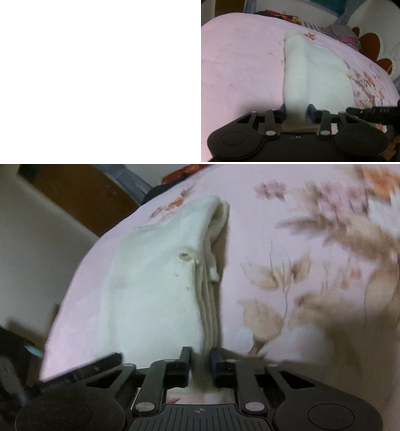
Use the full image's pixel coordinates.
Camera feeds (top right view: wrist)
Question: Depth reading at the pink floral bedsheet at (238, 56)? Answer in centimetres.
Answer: Roughly 17.9 cm.

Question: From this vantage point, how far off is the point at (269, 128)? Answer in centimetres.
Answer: Roughly 6.5 cm.

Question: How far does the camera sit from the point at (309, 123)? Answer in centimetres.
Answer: Roughly 13.7 cm.

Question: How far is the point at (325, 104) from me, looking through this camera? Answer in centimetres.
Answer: Roughly 16.6 cm.

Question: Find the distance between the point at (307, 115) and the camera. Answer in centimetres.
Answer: Roughly 13.8 cm.

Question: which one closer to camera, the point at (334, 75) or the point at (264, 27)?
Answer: The point at (334, 75).

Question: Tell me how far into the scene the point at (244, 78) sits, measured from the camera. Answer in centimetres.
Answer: Roughly 15.6 cm.

